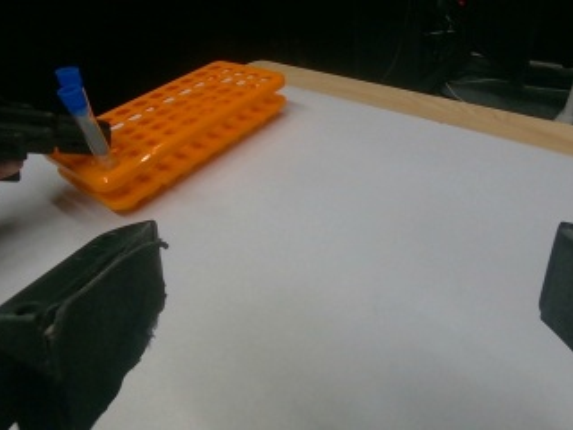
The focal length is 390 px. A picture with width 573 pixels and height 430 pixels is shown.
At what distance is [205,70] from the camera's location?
49.9cm

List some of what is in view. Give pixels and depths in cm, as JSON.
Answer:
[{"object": "bare wooden strip", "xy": [505, 122], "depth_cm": 43.3}]

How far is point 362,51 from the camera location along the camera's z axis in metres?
1.508

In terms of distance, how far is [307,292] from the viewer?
0.890 feet

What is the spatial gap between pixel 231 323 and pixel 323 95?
341 millimetres

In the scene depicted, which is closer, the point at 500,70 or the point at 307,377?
the point at 307,377

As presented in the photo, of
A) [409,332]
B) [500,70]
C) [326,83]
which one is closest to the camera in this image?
[409,332]

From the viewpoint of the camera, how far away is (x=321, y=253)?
29.7 centimetres

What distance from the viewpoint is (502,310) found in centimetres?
23.5

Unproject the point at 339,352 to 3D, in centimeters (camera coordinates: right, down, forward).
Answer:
(3.2, 8.3, 23.4)

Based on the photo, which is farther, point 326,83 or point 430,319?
point 326,83

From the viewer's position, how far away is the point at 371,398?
21.0cm

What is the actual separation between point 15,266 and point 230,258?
188mm

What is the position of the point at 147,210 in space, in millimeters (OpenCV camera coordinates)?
(-129, -4, 372)

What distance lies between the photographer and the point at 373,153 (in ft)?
1.275

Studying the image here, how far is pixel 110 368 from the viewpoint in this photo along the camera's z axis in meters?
0.071

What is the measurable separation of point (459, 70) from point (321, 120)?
1.799 metres

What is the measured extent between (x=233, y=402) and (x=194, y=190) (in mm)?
217
